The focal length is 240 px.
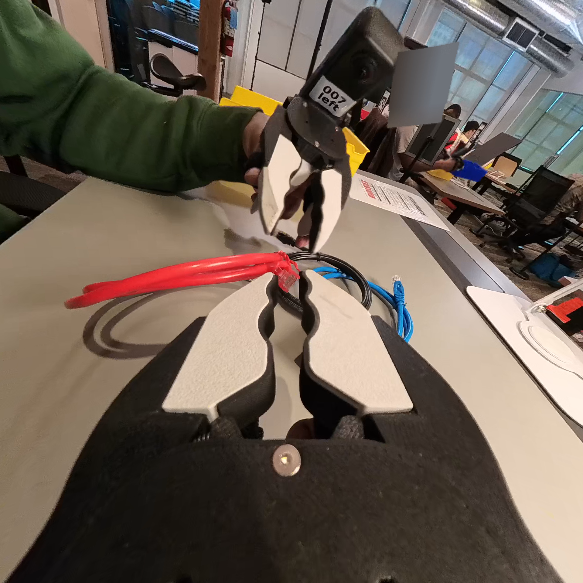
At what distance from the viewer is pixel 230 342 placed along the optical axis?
83mm

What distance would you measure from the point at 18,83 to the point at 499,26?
7.957 meters

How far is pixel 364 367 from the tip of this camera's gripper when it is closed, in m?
0.080

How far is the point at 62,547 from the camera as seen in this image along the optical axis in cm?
4.2

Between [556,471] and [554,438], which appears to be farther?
[554,438]

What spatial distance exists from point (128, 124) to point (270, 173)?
215 mm

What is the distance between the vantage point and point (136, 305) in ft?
0.684

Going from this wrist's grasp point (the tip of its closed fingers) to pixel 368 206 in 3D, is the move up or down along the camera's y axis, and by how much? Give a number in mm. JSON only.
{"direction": "up", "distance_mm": 191}

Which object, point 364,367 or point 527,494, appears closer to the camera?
point 364,367

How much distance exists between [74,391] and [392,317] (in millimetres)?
303

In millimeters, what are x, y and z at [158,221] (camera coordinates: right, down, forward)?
(-160, -84, 294)

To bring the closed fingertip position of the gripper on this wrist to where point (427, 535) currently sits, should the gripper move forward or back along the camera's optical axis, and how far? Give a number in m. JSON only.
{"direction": "back", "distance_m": 0.104}

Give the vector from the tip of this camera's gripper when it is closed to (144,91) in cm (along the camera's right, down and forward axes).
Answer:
(-17.5, -23.1, 14.8)

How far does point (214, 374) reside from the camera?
72mm

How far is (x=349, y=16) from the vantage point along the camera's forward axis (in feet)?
15.203

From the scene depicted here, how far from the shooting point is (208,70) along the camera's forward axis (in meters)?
2.270

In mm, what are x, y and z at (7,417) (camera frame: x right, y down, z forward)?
(-158, 70, 136)

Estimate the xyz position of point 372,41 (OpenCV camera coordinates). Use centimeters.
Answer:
(5.8, -17.8, 17.4)

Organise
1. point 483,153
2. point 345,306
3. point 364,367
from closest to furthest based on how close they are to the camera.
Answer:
1. point 364,367
2. point 345,306
3. point 483,153

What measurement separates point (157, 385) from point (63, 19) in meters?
3.856

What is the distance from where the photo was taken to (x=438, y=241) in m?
0.543

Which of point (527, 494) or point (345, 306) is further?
point (527, 494)

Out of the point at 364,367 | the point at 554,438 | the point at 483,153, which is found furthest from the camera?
the point at 483,153

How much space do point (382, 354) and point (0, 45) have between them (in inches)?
16.16

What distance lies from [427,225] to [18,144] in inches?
28.55

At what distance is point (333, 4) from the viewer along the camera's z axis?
4738 mm

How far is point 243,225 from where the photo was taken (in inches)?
13.68
